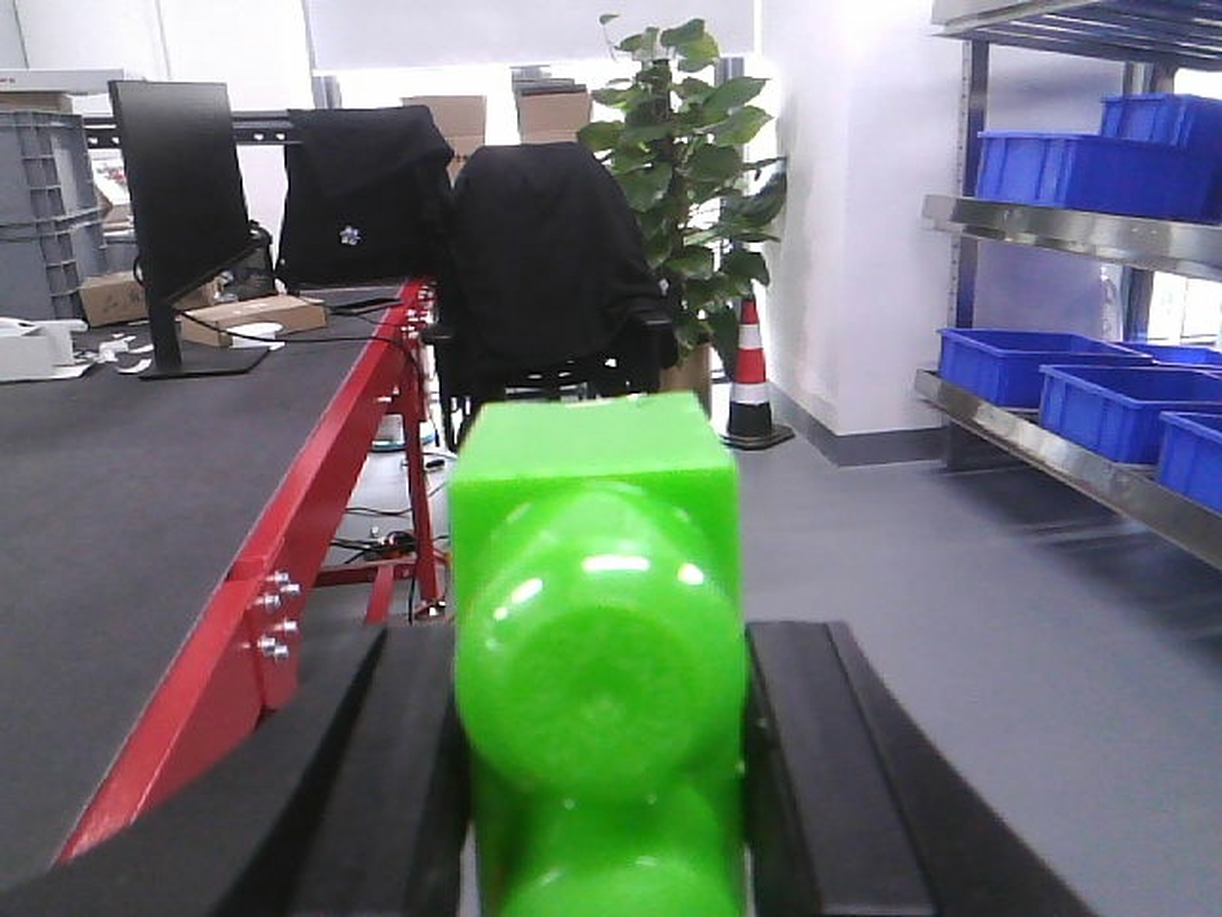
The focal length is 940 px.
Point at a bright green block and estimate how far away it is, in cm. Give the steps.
Position in the image: (596, 554)
Edge pixels: (454, 660), (747, 654)
Size in the image = sqrt((747 - 454)^2 + (660 - 654)^2) = 293 px
Physical size: about 2.9 cm
Distance from the camera = focal length * physical size / size in the image = 940 * 2.9 / 293 = 9.3 cm
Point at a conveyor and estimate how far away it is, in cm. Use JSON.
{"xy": [115, 480], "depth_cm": 113.4}
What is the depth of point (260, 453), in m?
1.20
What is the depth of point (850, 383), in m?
3.03
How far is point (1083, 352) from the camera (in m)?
2.77
